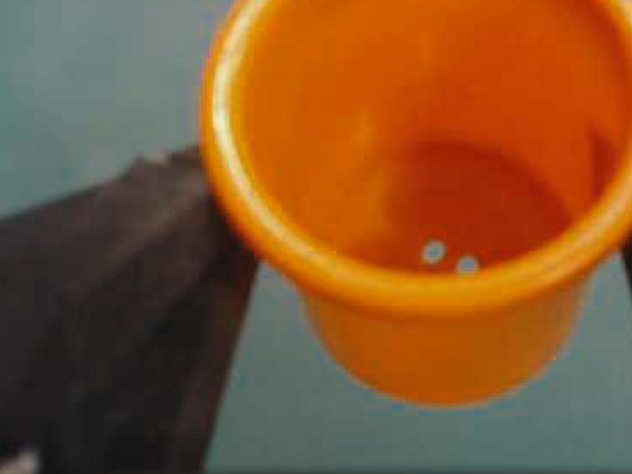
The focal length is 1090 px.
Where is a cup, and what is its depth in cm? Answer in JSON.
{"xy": [442, 133], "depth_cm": 16.1}
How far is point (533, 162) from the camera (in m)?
0.159
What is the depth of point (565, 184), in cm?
15.5
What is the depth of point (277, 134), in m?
0.138
